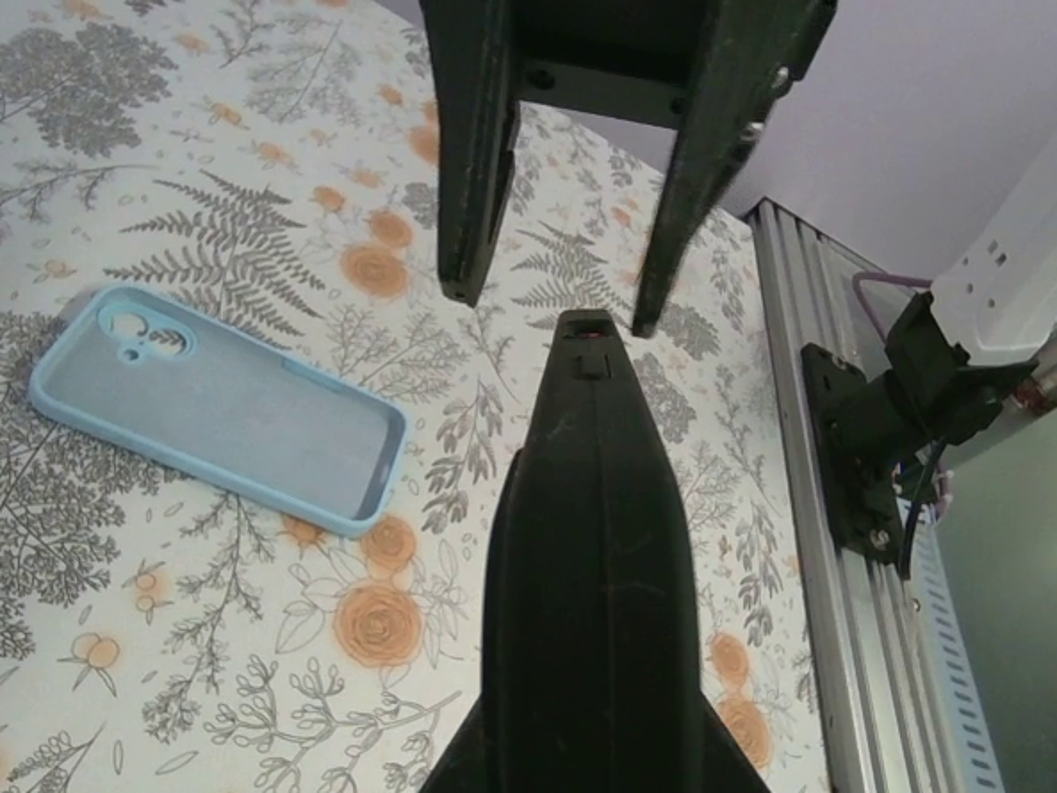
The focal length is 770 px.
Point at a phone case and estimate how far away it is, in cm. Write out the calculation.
Location: (154, 378)
Edges: (59, 338), (396, 474)
Size in the image = sqrt((396 - 59)^2 + (474 - 338)^2) = 363 px
Physical size: about 15.4 cm
Distance = focal length * physical size / size in the image = 770 * 15.4 / 363 = 32.7 cm
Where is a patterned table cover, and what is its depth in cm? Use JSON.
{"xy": [139, 672], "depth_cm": 27.9}
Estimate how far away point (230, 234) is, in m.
0.412
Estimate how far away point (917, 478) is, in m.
0.602
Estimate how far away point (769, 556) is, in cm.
50.1
